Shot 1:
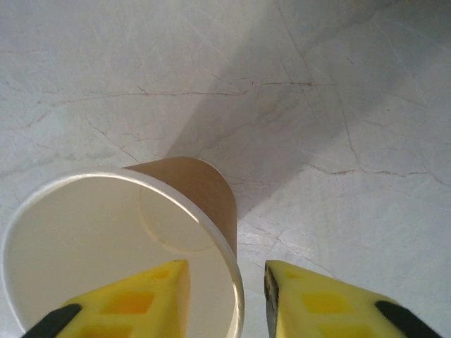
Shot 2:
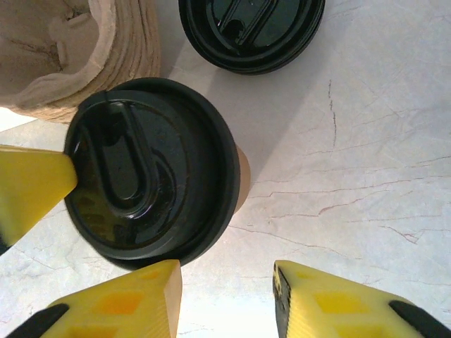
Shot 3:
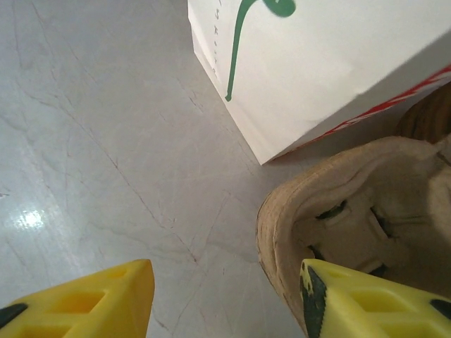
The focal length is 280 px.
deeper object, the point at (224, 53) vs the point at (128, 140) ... the point at (128, 140)
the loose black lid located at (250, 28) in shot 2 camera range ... 0.18 m
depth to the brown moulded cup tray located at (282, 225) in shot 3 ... 0.13 m
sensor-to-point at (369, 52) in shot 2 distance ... 0.18 m
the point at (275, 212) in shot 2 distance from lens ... 0.20 m
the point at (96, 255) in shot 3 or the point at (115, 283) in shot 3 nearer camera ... the point at (115, 283) in shot 3
